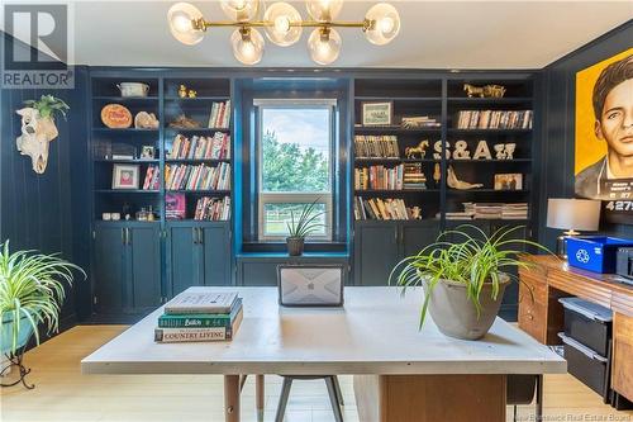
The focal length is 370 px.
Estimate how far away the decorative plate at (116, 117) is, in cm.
349.4
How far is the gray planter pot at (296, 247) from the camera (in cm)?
342.2
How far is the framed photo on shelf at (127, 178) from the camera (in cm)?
358.2
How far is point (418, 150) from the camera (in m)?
3.62
